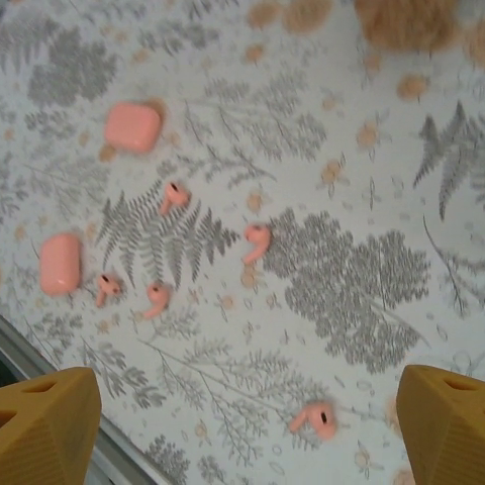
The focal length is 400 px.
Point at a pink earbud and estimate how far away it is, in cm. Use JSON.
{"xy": [258, 234], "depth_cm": 29.1}
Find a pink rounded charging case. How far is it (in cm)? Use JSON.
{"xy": [60, 252], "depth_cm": 38.4}
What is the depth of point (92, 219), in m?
0.40
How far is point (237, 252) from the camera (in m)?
0.31
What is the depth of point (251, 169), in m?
0.32
